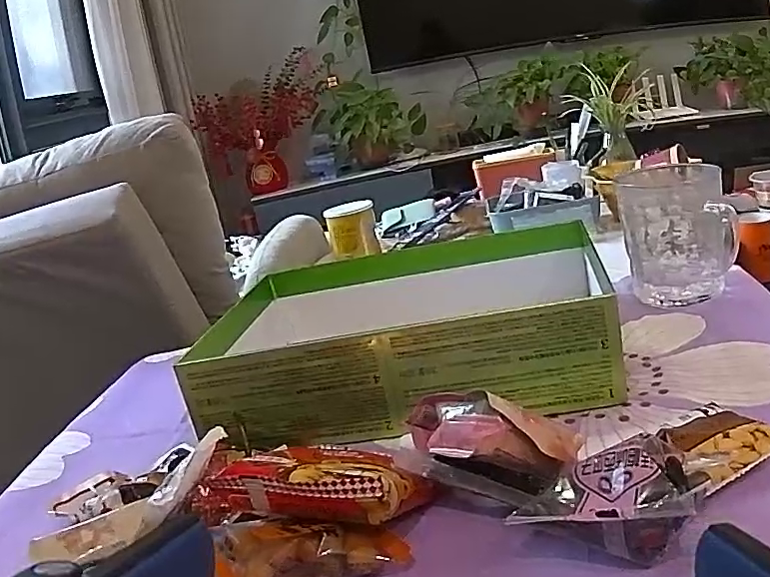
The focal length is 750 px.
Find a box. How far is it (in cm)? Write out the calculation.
Pixel: (328, 353)
Edges: (176, 370), (617, 310)
Size in pixels = sqrt((617 - 176)^2 + (370 - 310)^2) = 445 px
True size ≈ 27.0 cm
Depth = focal length * true size / size in pixels = 750 * 27.0 / 445 = 45.5 cm
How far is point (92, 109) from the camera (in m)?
2.32
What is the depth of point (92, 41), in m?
2.21
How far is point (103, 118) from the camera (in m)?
2.39
